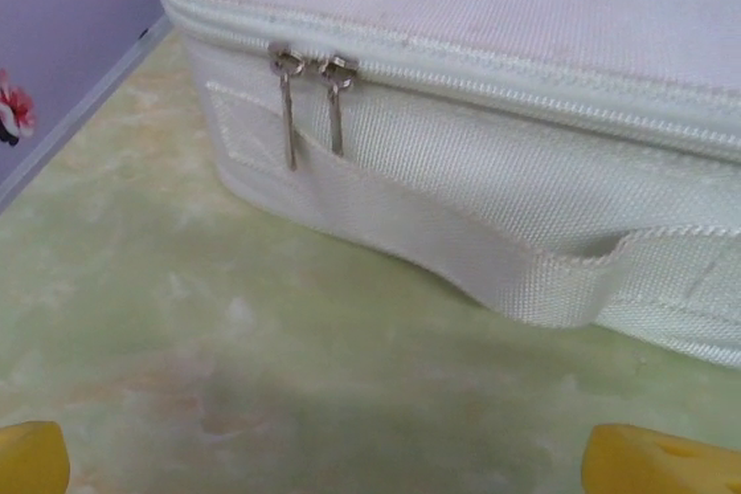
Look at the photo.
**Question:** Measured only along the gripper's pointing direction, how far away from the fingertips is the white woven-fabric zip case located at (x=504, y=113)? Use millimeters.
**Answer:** 62 mm.

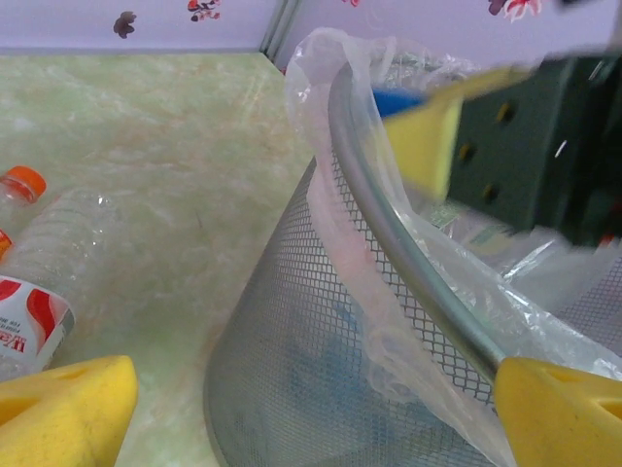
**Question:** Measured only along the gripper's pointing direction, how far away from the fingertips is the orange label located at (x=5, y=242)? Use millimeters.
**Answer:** 174 mm.

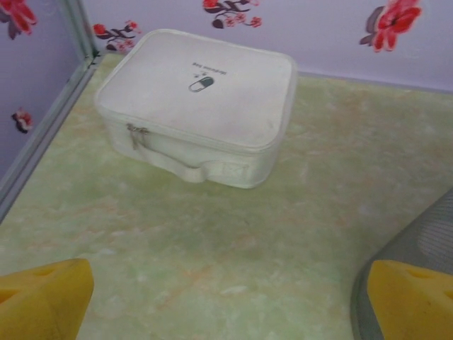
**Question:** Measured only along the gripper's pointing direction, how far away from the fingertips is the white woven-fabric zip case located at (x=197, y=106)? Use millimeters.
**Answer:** 290 mm.

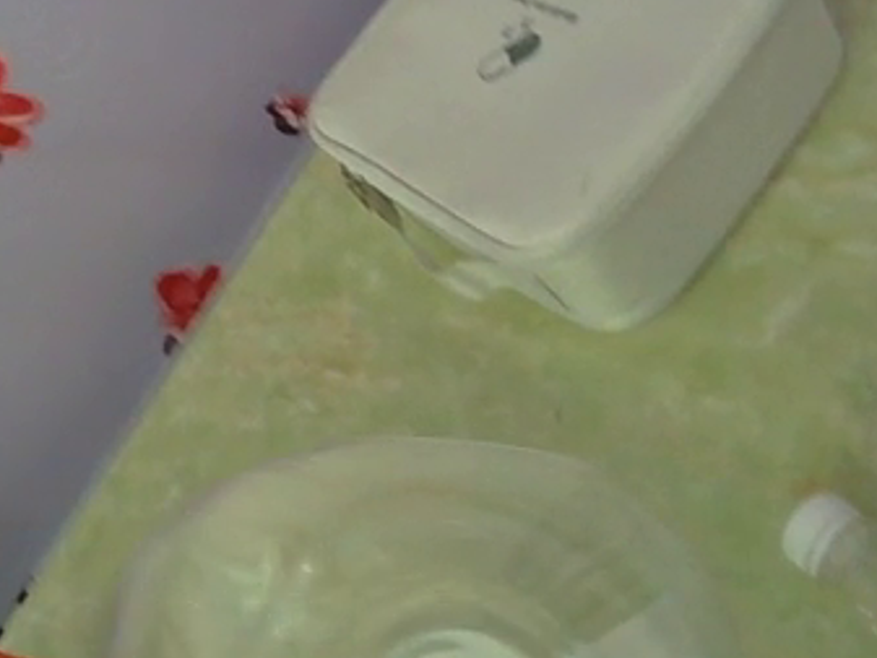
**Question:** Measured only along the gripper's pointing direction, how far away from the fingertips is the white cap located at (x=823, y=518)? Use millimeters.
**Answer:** 233 mm.

